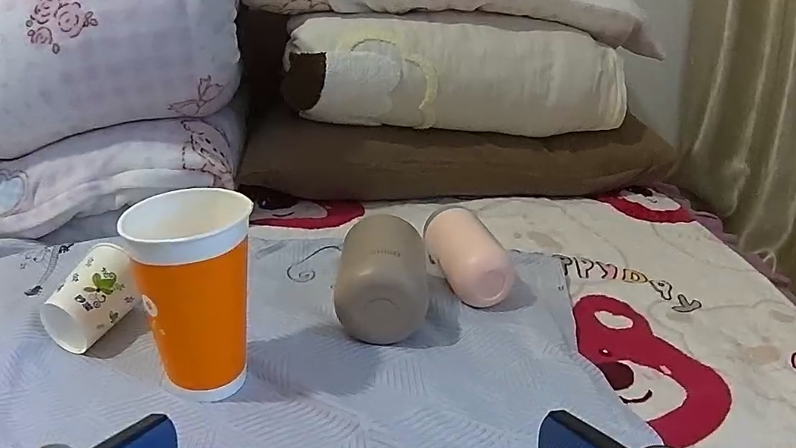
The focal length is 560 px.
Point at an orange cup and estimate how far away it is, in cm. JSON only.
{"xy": [211, 299], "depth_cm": 34.4}
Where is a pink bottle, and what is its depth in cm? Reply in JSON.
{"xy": [475, 265], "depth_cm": 48.2}
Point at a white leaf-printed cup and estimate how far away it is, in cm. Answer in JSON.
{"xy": [97, 292], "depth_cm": 42.0}
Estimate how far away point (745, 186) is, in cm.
103.1
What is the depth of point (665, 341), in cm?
50.6
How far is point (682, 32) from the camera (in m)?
1.127
